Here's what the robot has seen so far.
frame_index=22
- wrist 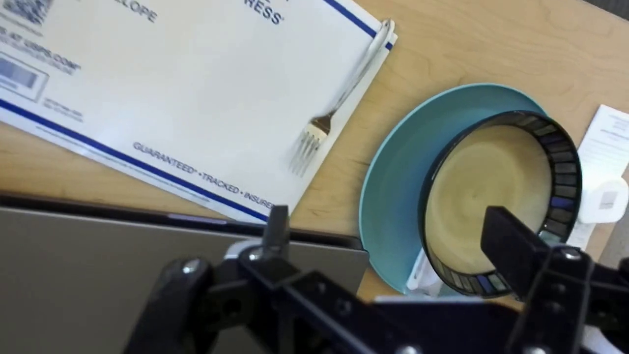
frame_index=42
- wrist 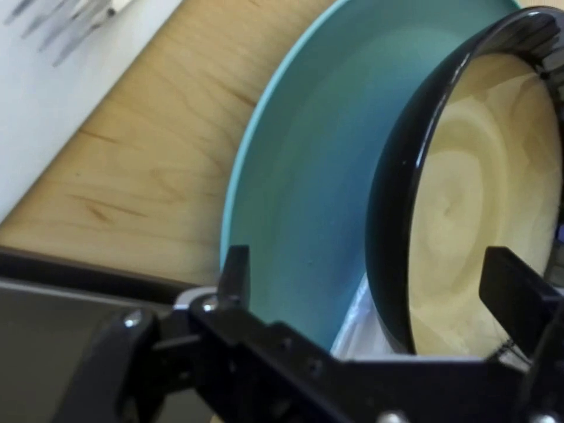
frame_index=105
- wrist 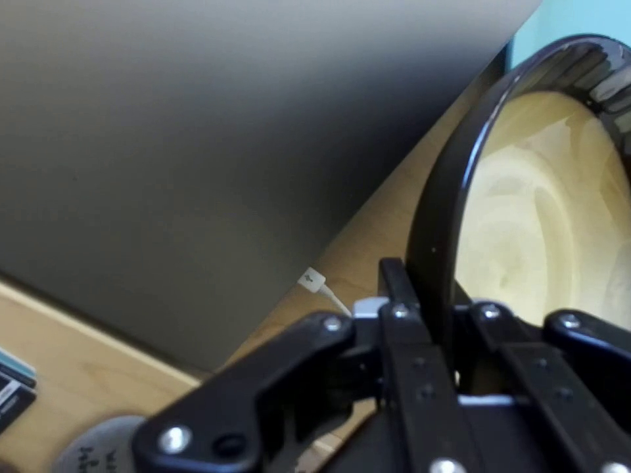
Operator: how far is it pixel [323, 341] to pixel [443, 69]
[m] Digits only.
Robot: 0.164
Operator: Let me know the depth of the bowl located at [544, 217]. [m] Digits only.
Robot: 0.219
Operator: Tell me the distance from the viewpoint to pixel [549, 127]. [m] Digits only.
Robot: 0.204
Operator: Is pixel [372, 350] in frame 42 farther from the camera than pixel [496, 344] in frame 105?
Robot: yes
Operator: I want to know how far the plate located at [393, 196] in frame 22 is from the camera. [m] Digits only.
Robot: 0.412
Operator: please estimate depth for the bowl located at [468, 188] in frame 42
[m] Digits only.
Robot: 0.262
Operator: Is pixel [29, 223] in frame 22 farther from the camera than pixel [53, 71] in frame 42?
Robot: yes
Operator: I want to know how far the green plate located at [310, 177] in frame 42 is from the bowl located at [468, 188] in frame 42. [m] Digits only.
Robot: 0.108
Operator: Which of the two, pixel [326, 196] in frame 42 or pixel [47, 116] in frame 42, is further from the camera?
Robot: pixel [326, 196] in frame 42
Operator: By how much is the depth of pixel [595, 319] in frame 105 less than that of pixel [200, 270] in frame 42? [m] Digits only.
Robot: 0.078
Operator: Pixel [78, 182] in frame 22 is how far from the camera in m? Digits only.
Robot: 0.321
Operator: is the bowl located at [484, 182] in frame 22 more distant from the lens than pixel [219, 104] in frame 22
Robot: yes
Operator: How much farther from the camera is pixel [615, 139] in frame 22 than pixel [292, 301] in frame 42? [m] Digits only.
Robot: 0.241
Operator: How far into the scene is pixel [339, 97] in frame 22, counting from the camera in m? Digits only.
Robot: 0.358
